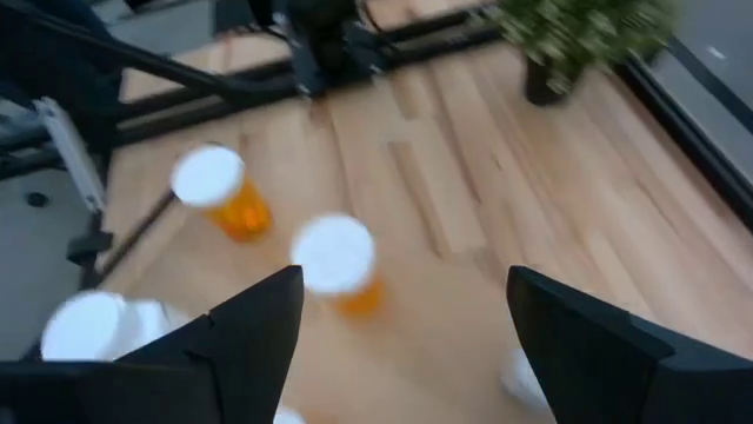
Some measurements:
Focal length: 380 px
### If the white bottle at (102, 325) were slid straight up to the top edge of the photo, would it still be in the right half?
no

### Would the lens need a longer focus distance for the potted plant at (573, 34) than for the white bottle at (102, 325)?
yes

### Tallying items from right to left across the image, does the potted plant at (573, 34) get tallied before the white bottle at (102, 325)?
yes

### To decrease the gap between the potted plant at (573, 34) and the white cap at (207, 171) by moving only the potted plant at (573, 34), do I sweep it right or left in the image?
left

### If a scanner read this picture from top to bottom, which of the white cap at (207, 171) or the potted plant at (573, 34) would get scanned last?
the white cap

